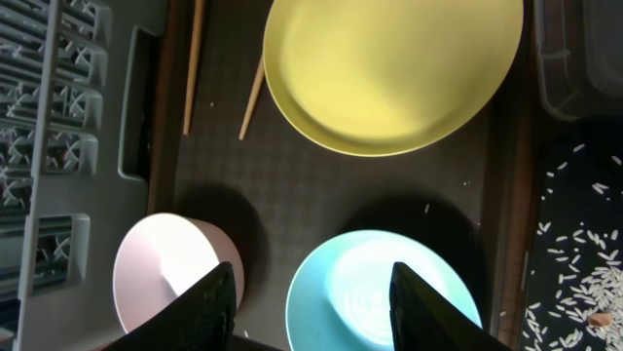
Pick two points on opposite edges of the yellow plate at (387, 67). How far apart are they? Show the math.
Physical size ≈ 17.1 cm
Opposite edges: (267, 78), (503, 78)
Apparent size = 503 - 267 = 236 px
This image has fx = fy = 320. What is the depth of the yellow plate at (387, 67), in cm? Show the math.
Depth = focal length * physical size / apparent size = 320 * 17.1 / 236 = 23.2 cm
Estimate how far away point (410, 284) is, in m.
0.078
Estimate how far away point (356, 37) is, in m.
0.250
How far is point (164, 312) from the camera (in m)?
0.064
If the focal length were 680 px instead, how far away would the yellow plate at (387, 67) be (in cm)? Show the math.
Depth = focal length * physical size / apparent size = 680 * 17.1 / 236 = 49.3 cm
